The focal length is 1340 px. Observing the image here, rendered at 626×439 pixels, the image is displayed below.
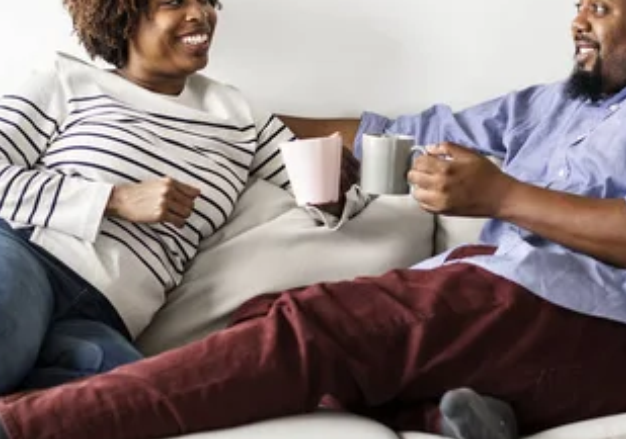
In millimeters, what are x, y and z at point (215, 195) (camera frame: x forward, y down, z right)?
(2480, -45, -180)

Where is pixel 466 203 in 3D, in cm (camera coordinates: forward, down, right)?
(220, -3, 25)

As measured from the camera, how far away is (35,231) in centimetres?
232

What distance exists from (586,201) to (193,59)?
783mm

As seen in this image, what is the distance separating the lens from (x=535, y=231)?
2202 mm

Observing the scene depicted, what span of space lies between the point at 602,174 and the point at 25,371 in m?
1.02

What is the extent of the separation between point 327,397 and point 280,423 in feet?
0.42

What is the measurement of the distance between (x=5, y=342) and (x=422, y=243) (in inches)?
35.4

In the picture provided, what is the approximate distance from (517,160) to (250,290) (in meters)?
0.56

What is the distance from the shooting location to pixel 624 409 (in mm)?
2118

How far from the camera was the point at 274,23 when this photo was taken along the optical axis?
283cm

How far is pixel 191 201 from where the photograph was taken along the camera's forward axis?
230cm

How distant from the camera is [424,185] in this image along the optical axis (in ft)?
7.16

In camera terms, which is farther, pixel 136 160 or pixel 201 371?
pixel 136 160

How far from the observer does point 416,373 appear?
2.06 m

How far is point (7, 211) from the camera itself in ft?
7.49

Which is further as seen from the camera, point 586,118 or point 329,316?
point 586,118

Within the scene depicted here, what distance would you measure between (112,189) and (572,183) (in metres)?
0.79

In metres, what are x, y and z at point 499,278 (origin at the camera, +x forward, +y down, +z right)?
(2.15, 0.09, 0.29)

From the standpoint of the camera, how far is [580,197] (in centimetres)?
221

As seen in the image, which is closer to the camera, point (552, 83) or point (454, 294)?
point (454, 294)
